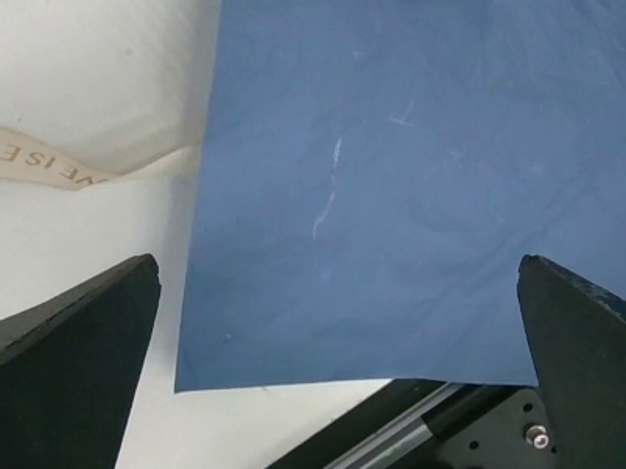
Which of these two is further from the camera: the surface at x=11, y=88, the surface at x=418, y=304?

the surface at x=418, y=304

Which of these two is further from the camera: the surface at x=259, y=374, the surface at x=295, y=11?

the surface at x=259, y=374

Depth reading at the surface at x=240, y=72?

28 centimetres

